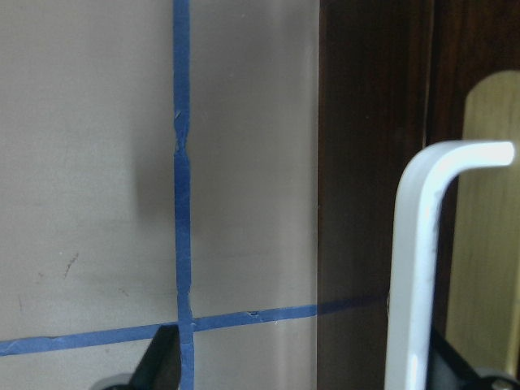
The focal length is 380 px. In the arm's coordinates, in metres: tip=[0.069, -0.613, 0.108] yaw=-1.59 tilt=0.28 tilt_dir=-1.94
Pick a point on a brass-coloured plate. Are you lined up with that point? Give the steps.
Brass-coloured plate: at (488, 243)
Going straight down, the gripper lands at: (238, 247)
Error right in the image ≈ 0.055 m
Error up in the image ≈ 0.047 m
Image right, in the arm's axes = (cos(yaw), sin(yaw)) = (cos(-1.59), sin(-1.59)) = (-0.019, -1.000)
Image up, in the arm's axes = (-sin(yaw), cos(yaw)) = (1.000, -0.019)
Move = error right × image right + error up × image up = 0.055 × (-0.019, -1.000) + 0.047 × (1.000, -0.019) = (0.046, -0.056) m
Target = tip + move = (0.069, -0.613) + (0.046, -0.056) = (0.115, -0.669) m
Distance to move = √(0.046² + (-0.056)²) = 0.072 m
Lined up (within 0.02 m)? 0.072 ≥ 0.02, so no
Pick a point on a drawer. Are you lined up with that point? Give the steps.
Drawer: at (370, 163)
Going straight down, the gripper lands at: (238, 247)
Error right in the image ≈ 0.060 m
Error up in the image ≈ 0.065 m
Image right, in the arm's axes = (cos(yaw), sin(yaw)) = (cos(-1.59), sin(-1.59)) = (-0.019, -1.000)
Image up, in the arm's axes = (-sin(yaw), cos(yaw)) = (1.000, -0.019)
Move = error right × image right + error up × image up = 0.060 × (-0.019, -1.000) + 0.065 × (1.000, -0.019) = (0.064, -0.061) m
Target = tip + move = (0.069, -0.613) + (0.064, -0.061) = (0.133, -0.674) m
Distance to move = √(0.064² + (-0.061)²) = 0.088 m
Lined up (within 0.02 m)? 0.088 ≥ 0.02, so no
